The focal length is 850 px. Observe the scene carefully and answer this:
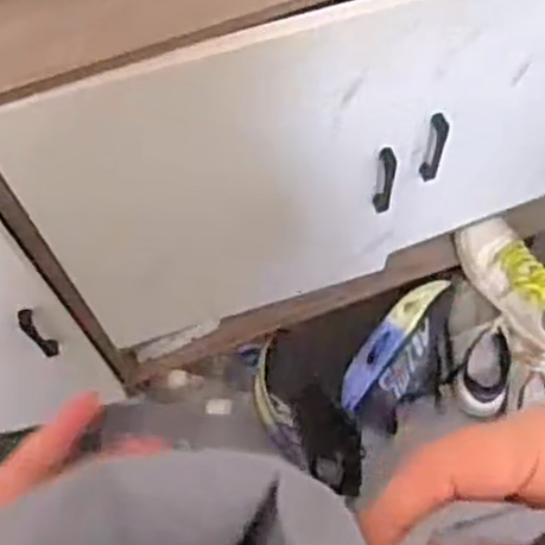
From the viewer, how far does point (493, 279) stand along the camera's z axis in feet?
4.34

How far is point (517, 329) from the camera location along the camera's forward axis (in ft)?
4.43

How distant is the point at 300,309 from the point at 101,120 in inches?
21.47

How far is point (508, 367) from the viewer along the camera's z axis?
53.44 inches

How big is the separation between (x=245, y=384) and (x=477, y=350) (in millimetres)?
373

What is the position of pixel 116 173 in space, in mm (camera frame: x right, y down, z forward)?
(-177, -113, 967)

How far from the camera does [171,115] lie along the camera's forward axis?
3.063ft

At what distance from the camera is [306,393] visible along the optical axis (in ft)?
4.49

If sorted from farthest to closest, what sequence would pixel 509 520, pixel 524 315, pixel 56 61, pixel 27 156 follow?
pixel 524 315
pixel 27 156
pixel 56 61
pixel 509 520

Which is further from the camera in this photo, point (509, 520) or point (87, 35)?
point (87, 35)

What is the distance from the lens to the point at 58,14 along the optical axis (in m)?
0.63

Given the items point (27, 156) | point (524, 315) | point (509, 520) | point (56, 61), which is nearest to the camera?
point (509, 520)

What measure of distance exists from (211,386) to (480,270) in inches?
18.24

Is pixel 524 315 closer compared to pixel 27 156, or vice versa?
pixel 27 156

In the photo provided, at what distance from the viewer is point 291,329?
1.36 metres

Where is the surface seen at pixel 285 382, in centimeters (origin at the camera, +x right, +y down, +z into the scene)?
(2.1, 17.0, 136.0)

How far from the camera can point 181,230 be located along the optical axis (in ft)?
3.37

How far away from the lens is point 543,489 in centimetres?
23.6

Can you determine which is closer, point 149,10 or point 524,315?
point 149,10

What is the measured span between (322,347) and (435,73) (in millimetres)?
631

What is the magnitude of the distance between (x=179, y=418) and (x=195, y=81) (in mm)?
698

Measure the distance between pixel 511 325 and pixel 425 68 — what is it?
25.47 inches

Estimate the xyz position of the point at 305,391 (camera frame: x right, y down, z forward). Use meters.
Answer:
(0.052, 0.184, 1.366)
